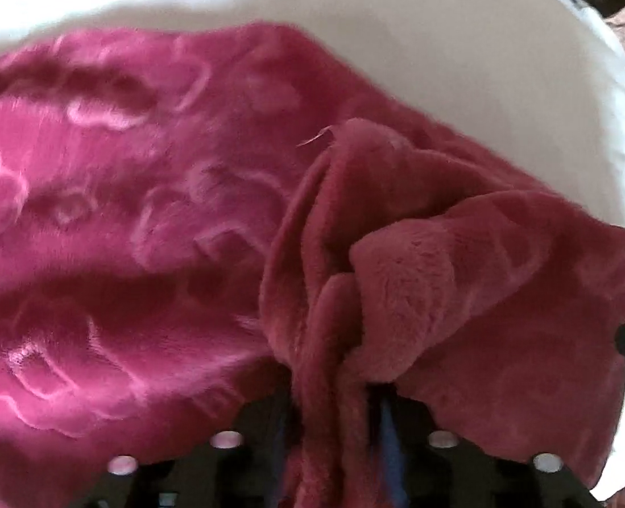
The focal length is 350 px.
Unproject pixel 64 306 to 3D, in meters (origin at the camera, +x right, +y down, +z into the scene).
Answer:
(-0.130, 0.024, 0.149)

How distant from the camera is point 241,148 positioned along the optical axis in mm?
178

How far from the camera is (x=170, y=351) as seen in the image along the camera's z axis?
0.15 m

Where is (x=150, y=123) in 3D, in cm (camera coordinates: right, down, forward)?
(-9.1, -7.4, 17.3)

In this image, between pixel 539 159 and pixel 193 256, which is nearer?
pixel 193 256

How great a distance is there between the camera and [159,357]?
0.479ft

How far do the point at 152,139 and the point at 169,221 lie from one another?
5.0 cm

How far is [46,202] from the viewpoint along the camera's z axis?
0.16 metres

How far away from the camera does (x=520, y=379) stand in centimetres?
17.2

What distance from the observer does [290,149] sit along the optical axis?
0.18 m

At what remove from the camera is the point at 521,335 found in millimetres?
175

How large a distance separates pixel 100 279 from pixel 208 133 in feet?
0.31

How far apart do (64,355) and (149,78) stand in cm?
16.4

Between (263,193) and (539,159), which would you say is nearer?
(263,193)

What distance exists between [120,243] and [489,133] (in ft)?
0.94

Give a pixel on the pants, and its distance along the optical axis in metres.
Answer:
(108,261), 0.160 metres

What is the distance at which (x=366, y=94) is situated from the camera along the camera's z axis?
7.80 inches
